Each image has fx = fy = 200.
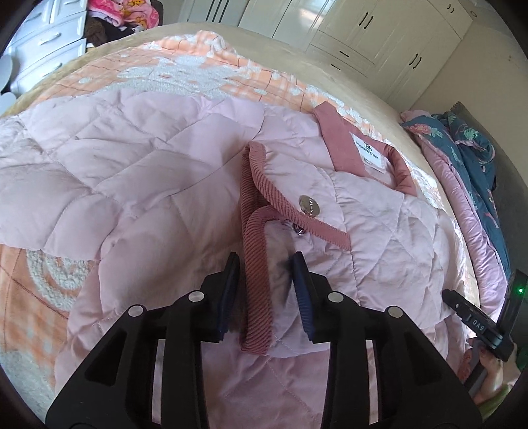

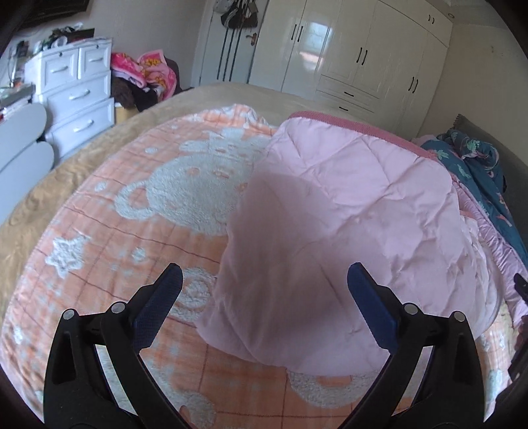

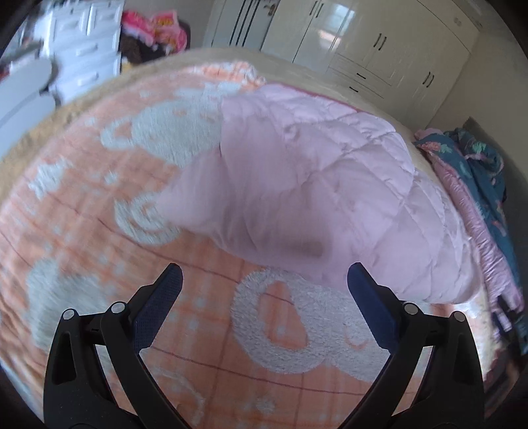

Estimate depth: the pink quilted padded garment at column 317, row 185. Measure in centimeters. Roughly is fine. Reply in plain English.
I'd say 15 cm.
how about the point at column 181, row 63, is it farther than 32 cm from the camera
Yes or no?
yes
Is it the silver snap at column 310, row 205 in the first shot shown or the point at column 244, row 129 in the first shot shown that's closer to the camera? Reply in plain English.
That's the silver snap at column 310, row 205 in the first shot shown.
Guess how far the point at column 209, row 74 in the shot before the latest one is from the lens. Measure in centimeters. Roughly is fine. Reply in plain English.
Maybe 250 cm.
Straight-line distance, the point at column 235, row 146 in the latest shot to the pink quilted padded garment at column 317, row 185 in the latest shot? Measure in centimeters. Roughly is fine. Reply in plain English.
They're about 7 cm apart.
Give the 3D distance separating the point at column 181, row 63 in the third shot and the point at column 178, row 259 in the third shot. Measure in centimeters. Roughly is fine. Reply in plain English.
Roughly 64 cm in a straight line.
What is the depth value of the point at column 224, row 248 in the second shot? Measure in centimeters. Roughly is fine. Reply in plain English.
Roughly 24 cm from the viewpoint.
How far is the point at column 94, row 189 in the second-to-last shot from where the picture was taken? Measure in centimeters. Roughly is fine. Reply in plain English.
It's 23 cm away.
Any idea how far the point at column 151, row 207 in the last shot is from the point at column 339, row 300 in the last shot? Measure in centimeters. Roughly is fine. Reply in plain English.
Approximately 22 cm.
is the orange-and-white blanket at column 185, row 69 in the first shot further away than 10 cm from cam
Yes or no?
yes
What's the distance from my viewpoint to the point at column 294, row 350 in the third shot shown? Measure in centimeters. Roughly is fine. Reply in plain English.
I'd estimate 15 cm.
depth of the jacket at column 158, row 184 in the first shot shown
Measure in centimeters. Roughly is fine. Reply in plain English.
I'd estimate 12 cm.
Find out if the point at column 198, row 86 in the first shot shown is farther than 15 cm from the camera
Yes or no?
yes
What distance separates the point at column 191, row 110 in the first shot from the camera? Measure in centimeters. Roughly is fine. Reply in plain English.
It's roughly 17 cm from the lens.
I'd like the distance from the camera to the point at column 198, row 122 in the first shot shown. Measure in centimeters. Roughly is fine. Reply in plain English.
It's roughly 17 cm from the lens.
